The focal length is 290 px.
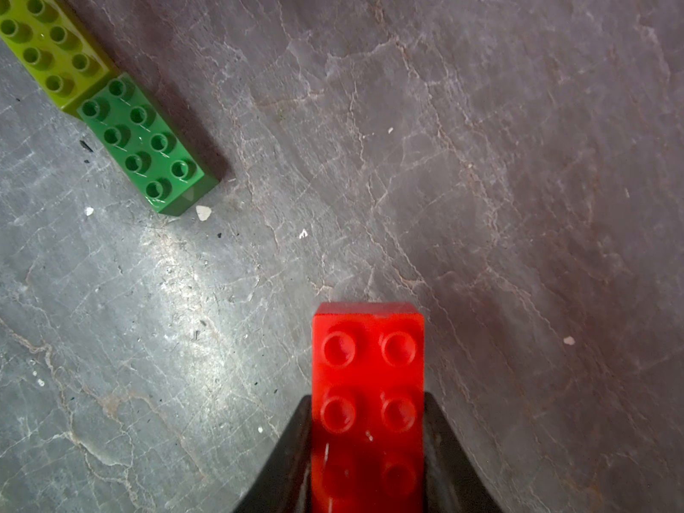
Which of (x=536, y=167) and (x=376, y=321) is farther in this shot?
(x=536, y=167)

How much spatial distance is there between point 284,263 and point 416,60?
5.60 inches

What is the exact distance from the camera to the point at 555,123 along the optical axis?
175mm

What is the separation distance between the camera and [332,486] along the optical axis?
0.077 meters

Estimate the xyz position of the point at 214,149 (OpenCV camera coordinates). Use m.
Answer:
(-0.075, -0.059, 0.175)

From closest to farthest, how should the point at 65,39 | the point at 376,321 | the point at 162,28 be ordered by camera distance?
the point at 376,321, the point at 65,39, the point at 162,28

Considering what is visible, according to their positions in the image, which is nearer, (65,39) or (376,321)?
(376,321)

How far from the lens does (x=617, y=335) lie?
0.178m

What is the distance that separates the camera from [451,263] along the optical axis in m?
0.177

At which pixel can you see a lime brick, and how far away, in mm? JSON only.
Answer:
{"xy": [44, 48], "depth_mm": 156}

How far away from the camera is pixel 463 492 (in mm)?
57

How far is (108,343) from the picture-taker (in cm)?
17.8

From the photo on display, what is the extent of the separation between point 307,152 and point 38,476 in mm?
233

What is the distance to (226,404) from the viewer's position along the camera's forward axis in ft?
0.588

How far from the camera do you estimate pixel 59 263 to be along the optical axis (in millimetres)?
177

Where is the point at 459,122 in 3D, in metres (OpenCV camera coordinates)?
(0.074, -0.079, 0.175)

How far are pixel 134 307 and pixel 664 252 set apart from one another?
0.337 metres

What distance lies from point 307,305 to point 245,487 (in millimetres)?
109
